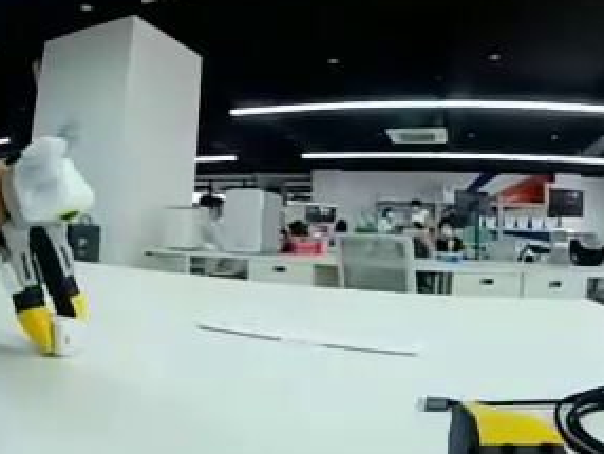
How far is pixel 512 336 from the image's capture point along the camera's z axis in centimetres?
60.1

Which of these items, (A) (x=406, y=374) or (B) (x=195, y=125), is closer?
(A) (x=406, y=374)

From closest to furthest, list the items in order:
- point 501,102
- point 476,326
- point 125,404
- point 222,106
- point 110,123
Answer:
point 125,404, point 476,326, point 110,123, point 501,102, point 222,106

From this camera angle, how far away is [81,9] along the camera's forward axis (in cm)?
310.3

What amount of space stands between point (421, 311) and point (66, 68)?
3673mm

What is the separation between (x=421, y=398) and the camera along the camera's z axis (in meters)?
0.363

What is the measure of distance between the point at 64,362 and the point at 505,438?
1.321ft

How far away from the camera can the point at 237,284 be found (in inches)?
45.29

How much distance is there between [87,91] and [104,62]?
28.6 centimetres

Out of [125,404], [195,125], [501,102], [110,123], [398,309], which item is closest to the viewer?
[125,404]

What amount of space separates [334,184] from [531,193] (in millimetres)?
2843

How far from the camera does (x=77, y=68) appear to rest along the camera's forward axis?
327.6cm

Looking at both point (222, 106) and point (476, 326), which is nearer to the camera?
point (476, 326)

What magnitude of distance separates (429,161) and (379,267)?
152.56 inches

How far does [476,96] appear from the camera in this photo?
4.936 m

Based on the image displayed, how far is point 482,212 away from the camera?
577.8 centimetres

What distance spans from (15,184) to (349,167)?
216.49 inches

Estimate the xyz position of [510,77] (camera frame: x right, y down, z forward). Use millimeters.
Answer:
(2386, -1592, 4381)

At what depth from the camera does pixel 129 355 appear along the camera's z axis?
0.423 meters

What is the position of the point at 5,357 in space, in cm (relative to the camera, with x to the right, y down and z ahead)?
(-27.7, 13.1, 34.4)

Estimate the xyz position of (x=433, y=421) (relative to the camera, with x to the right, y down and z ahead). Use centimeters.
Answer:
(10.7, 14.6, 31.0)

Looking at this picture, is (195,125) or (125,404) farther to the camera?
(195,125)

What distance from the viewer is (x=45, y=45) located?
3.492 m
